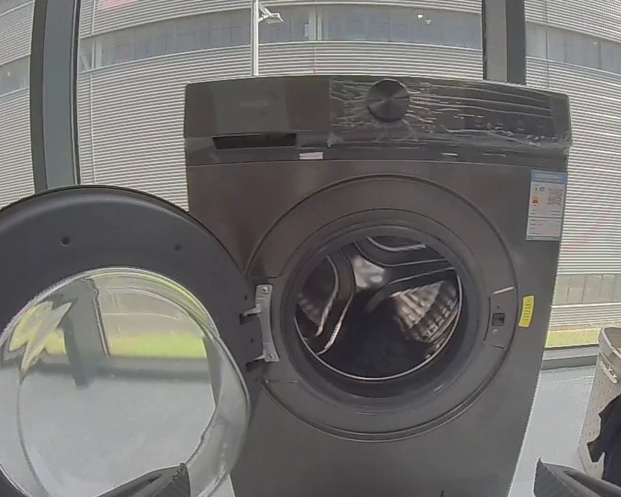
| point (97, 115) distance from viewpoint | 47.2 inches |
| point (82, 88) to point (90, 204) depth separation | 32.9 inches |
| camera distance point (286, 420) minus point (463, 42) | -17.4 inches |
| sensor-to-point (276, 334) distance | 22.9 inches |
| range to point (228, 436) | 15.6 inches |
